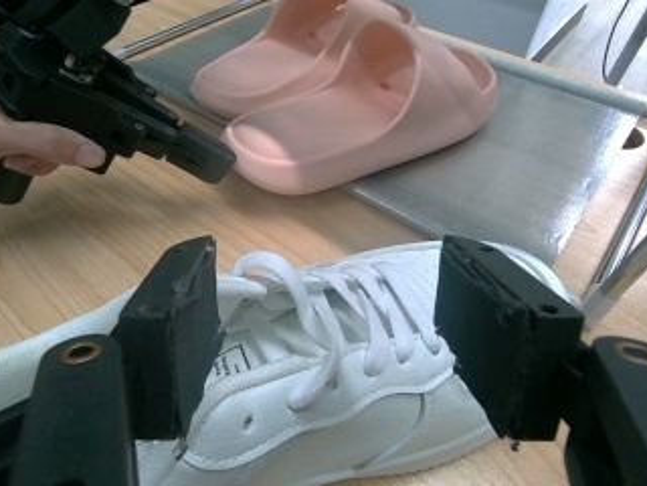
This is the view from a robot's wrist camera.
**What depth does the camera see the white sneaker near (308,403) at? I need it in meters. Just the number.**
0.128

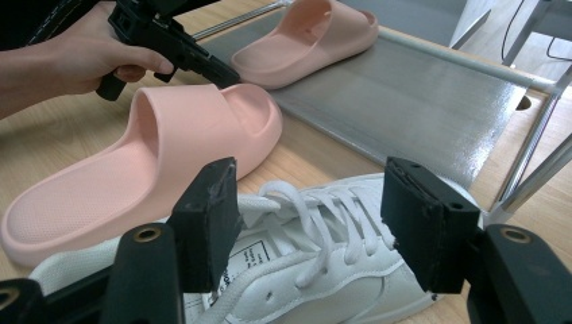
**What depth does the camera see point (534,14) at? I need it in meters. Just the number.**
1.306

